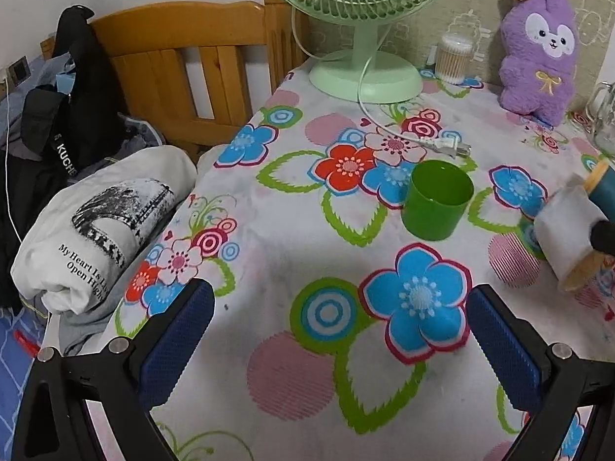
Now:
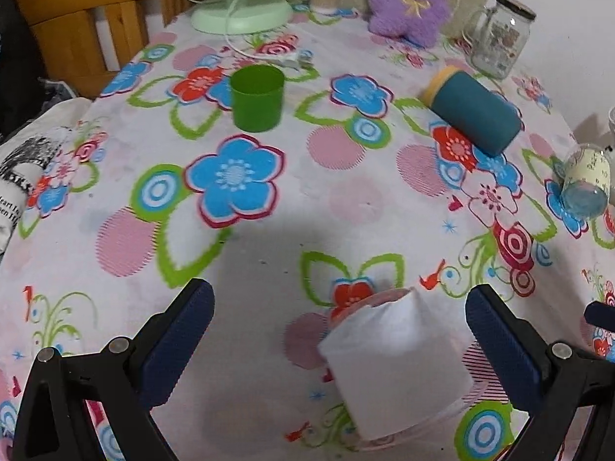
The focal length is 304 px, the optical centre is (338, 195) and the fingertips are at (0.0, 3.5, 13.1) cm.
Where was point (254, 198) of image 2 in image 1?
[446, 326]
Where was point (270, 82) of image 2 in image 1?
[462, 189]
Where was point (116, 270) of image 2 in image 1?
[280, 412]
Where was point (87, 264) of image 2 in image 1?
[235, 400]
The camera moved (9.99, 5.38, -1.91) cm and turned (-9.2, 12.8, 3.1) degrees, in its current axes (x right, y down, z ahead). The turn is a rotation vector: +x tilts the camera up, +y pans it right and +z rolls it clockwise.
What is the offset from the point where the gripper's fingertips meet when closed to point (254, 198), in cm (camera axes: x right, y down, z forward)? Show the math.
Same point in image 1: (446, 326)
Lens distortion: too large to triangulate
Depth by eye ≈ 23.0 cm
Right of the camera ≈ -6.5 cm
Down from the camera ≈ 0.3 cm
From the fingertips = (right, down, depth) − fingertips = (-6.5, 0.3, 23.0) − (0.0, 3.5, 13.1) = (-6.5, -3.2, 9.9) cm
Between the fingers? no
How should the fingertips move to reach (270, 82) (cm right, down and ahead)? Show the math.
Same point in image 1: (462, 189)
Lens distortion: too large to triangulate
Depth by eye ≈ 26.9 cm
Right of the camera ≈ -6.5 cm
Down from the camera ≈ -10.7 cm
From the fingertips = (right, down, depth) − fingertips = (-6.5, -10.7, 26.9) − (0.0, 3.5, 13.1) = (-6.5, -14.2, 13.8) cm
Between the fingers? no
